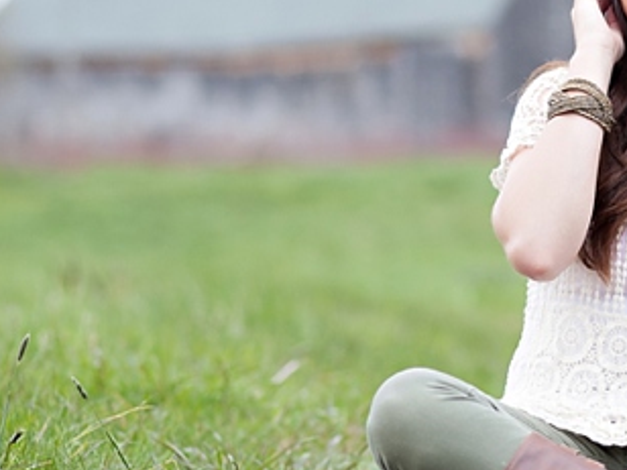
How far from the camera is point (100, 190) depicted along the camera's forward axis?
797 inches

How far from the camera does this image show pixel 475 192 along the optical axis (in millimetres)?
17943

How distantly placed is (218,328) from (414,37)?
22.3 metres

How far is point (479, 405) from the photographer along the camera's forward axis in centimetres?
271

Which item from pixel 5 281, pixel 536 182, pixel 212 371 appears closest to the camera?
pixel 536 182

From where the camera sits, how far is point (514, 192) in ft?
9.20

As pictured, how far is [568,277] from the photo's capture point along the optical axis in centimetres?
293

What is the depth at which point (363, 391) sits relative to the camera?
15.4ft

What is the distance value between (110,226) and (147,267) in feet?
22.8

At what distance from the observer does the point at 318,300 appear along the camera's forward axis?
7138mm

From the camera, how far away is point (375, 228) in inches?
596

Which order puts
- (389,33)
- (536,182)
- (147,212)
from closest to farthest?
(536,182)
(147,212)
(389,33)

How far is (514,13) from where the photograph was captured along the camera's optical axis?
2734cm

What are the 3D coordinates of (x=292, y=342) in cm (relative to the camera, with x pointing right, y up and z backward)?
(-8, -42, -537)

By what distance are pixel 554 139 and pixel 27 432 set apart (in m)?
1.28

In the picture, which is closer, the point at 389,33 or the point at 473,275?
the point at 473,275

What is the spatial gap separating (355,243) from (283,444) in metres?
10.0

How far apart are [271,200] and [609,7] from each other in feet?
50.7

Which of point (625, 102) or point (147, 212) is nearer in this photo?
point (625, 102)

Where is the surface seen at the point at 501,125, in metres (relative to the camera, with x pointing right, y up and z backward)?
(3.78, 2.21, -27.19)

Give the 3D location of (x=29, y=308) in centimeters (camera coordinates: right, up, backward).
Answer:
(-103, -26, -515)

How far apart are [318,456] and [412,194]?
568 inches

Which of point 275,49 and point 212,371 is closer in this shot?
point 212,371
